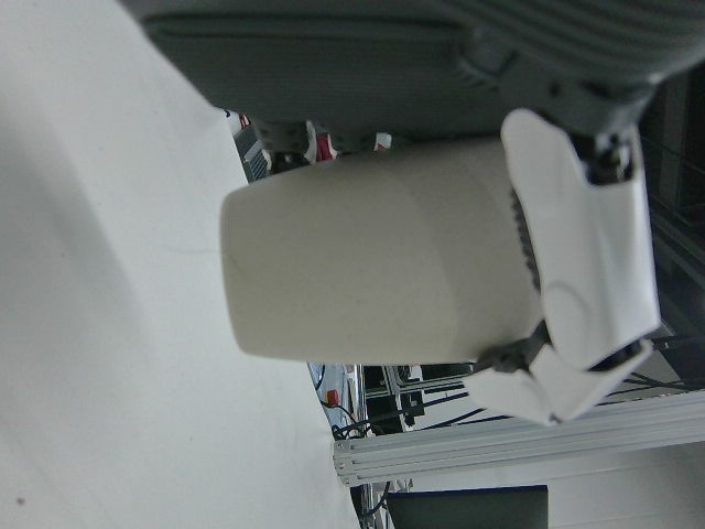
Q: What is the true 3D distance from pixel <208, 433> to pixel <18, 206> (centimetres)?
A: 20.7 cm
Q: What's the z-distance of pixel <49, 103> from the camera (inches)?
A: 10.1 in
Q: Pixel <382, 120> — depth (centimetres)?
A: 9.8 cm
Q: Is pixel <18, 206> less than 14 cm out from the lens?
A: no
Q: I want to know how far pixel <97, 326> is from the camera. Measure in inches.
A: 10.4 in
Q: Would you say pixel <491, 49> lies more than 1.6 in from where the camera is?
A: yes
